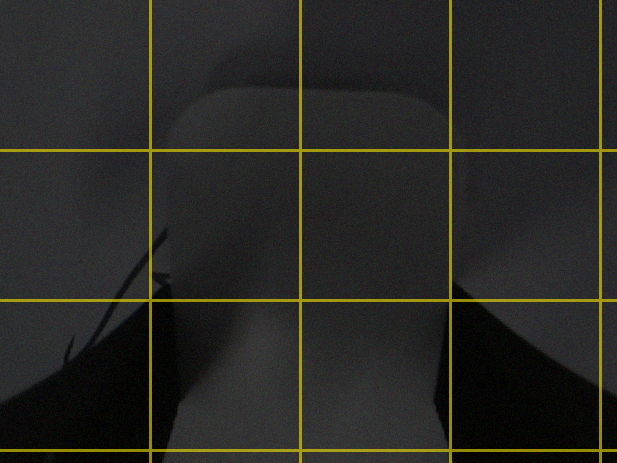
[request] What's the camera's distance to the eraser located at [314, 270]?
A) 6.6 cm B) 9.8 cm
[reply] B)
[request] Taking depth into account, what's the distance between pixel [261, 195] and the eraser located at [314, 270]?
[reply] 1.9 cm
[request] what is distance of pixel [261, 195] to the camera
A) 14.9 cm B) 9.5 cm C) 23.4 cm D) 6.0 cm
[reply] B)
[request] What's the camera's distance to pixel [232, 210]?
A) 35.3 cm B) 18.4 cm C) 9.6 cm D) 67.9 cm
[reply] C)
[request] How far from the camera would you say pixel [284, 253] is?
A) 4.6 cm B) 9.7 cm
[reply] B)
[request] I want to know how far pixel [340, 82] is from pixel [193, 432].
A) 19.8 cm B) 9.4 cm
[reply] B)
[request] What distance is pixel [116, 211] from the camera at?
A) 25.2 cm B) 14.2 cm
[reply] B)
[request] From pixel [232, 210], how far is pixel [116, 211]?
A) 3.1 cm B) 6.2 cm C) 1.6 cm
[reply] B)
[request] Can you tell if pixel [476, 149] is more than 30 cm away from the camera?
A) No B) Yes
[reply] A)
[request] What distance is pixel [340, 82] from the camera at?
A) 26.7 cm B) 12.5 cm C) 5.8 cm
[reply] B)
